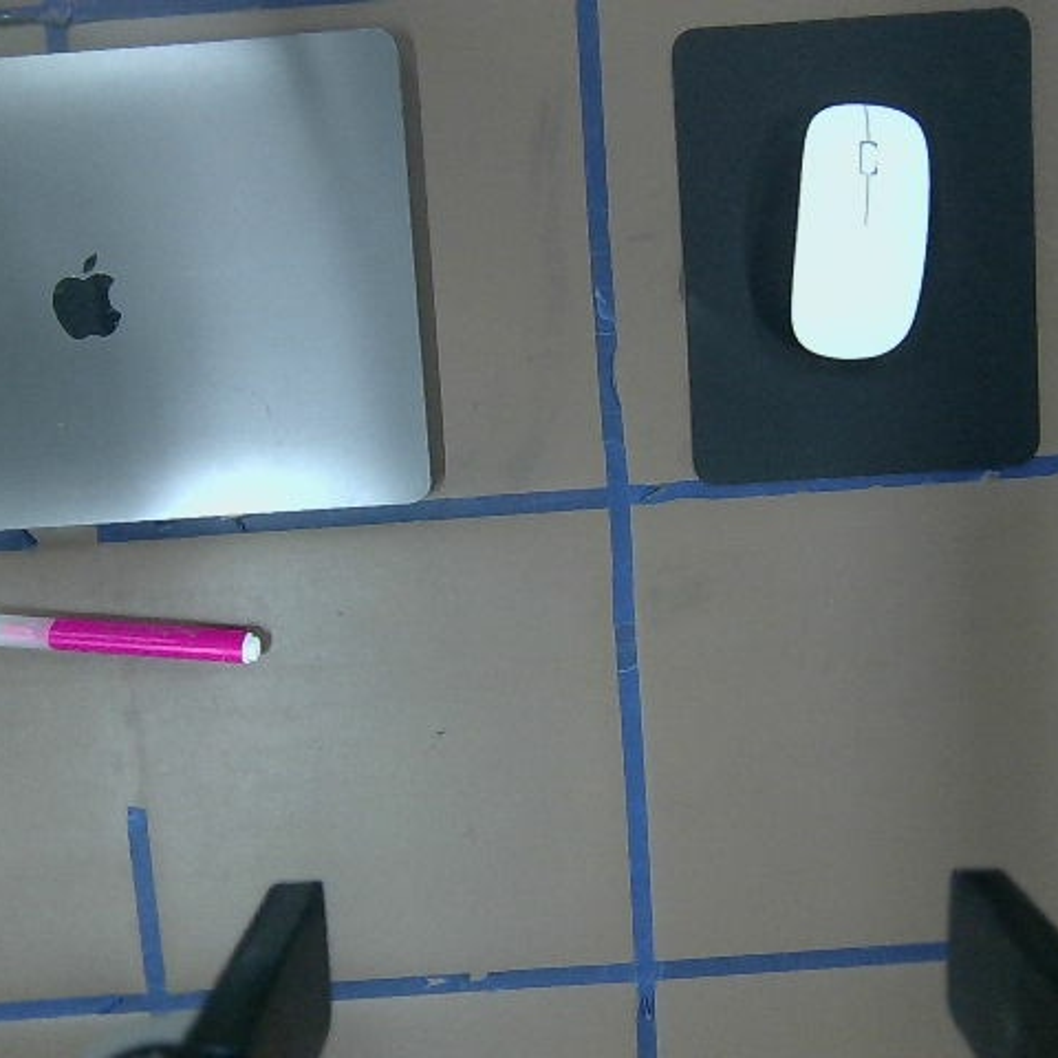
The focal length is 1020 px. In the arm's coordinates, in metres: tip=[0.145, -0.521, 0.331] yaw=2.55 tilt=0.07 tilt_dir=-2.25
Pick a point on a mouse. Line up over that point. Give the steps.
Mouse: at (862, 210)
Where the gripper would land: (583, 627)
Gap right in the image ≈ 0.126 m
Gap up in the image ≈ 0.186 m
Image right, in the arm's axes = (cos(yaw), sin(yaw)) = (cos(2.55), sin(2.55)) = (-0.830, 0.558)
Image up, in the arm's axes = (-sin(yaw), cos(yaw)) = (-0.558, -0.830)
Move = gap right × image right + gap up × image up = 0.126 × (-0.830, 0.558) + 0.186 × (-0.558, -0.830) = (-0.208, -0.084) m
Goal = tip + move = (0.145, -0.521) + (-0.208, -0.084) = (-0.063, -0.605) m
Distance to move = √((-0.208)² + (-0.084)²) = 0.224 m
Lined up before moving (within 0.02 m)? 0.224 ≥ 0.02, so no
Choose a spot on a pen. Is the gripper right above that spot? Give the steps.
Pen: at (214, 644)
Where the gripper would land: (583, 627)
Gap right in the image ≈ -0.171 m
Gap up in the image ≈ -0.002 m
Image right, in the arm's axes = (cos(yaw), sin(yaw)) = (cos(2.55), sin(2.55)) = (-0.830, 0.558)
Image up, in the arm's axes = (-sin(yaw), cos(yaw)) = (-0.558, -0.830)
Move = gap right × image right + gap up × image up = -0.171 × (-0.830, 0.558) + (-0.002) × (-0.558, -0.830) = (0.143, -0.094) m
Goal = tip + move = (0.145, -0.521) + (0.143, -0.094) = (0.288, -0.615) m
Distance to move = √(0.143² + (-0.094)²) = 0.171 m
Lined up (within 0.02 m)? 0.171 ≥ 0.02, so no
